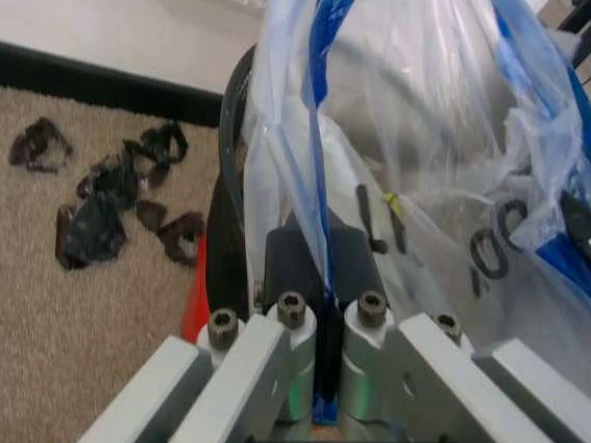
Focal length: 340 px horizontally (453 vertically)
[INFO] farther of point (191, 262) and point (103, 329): point (191, 262)
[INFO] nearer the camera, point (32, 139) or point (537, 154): point (537, 154)
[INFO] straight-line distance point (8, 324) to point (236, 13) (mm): 359
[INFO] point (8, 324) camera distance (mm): 326
